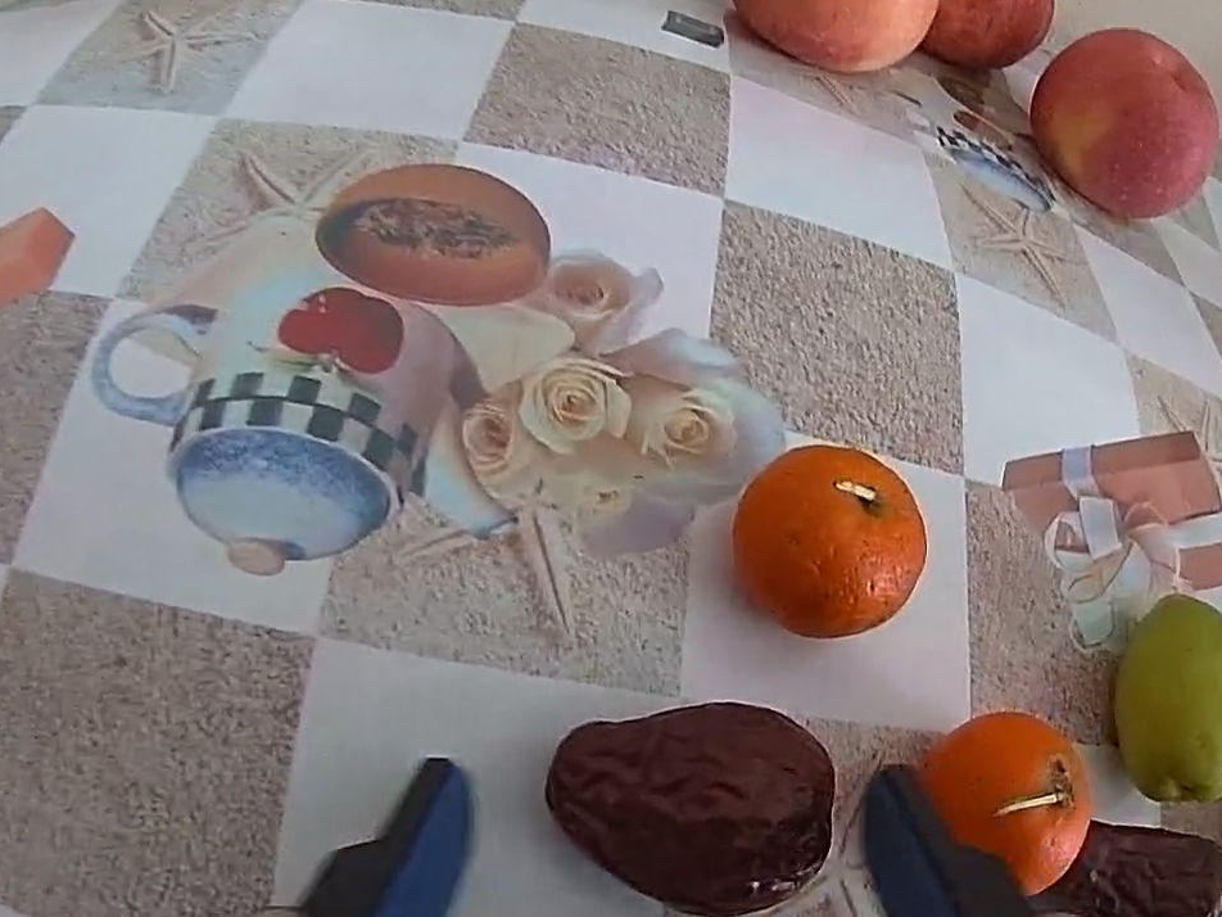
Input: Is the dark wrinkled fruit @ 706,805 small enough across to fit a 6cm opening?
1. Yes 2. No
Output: 1
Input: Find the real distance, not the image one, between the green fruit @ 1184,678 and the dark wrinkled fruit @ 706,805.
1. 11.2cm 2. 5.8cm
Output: 1
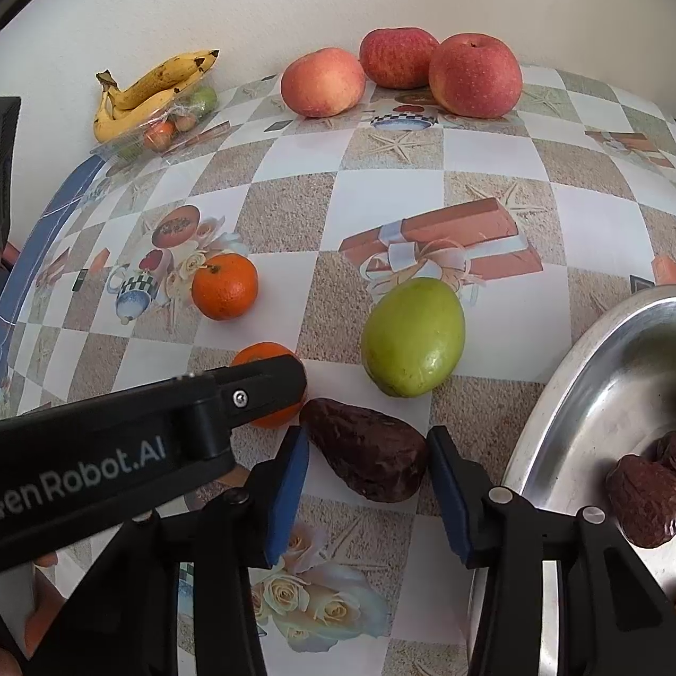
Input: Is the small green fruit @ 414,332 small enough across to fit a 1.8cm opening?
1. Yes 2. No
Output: 2
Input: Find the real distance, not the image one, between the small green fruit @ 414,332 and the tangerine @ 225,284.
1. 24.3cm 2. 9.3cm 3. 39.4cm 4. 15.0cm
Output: 2
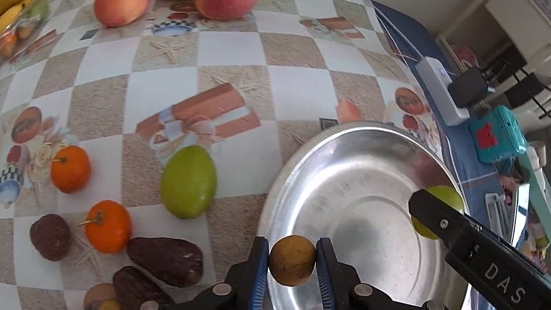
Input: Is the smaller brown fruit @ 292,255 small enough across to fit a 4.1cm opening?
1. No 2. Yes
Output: 2
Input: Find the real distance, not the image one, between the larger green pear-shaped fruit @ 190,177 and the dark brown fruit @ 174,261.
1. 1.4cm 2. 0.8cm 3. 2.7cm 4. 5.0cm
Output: 4
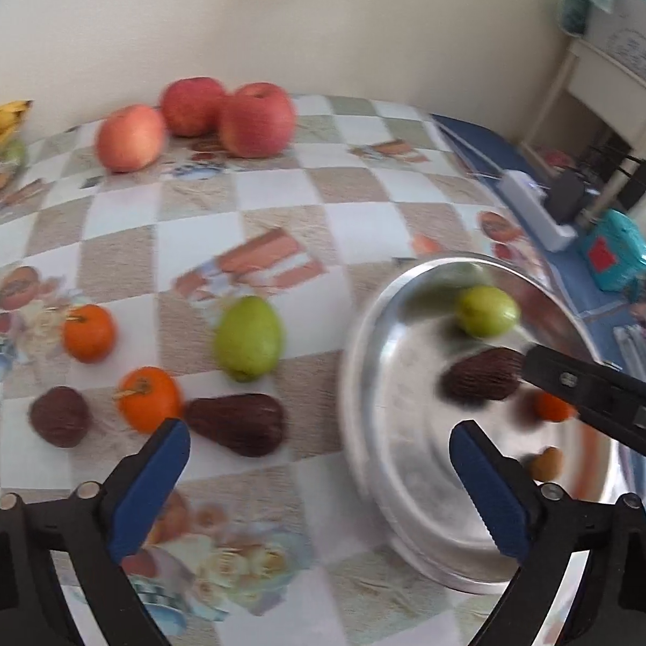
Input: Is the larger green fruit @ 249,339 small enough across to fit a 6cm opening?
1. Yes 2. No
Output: 1
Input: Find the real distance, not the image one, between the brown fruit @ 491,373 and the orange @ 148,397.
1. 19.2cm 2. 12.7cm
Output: 1
